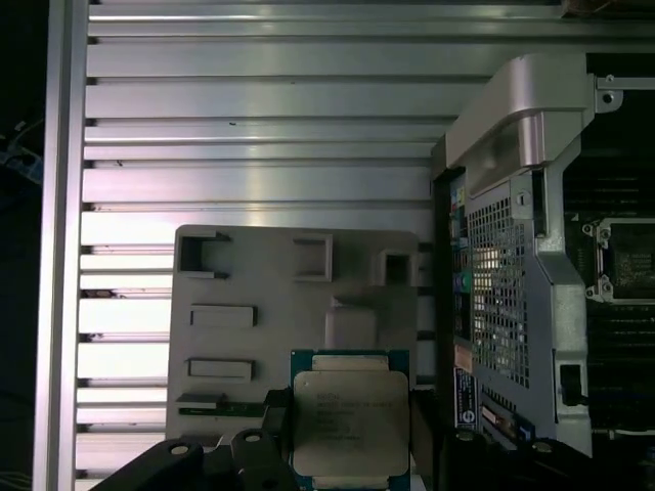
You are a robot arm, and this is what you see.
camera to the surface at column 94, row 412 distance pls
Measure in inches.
14.1
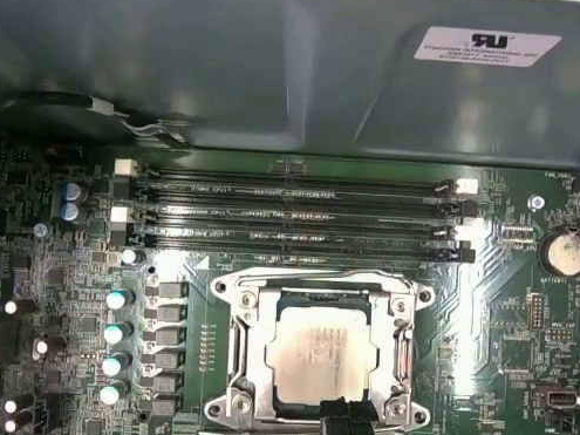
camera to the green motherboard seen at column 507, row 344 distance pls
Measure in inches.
8.3
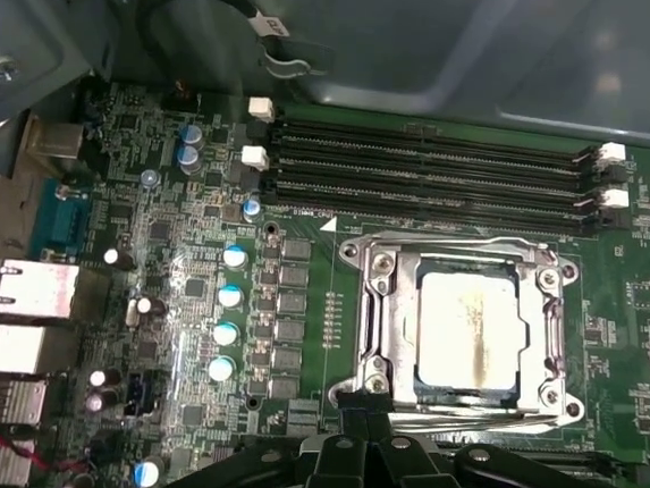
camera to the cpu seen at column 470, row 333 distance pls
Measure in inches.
6.8
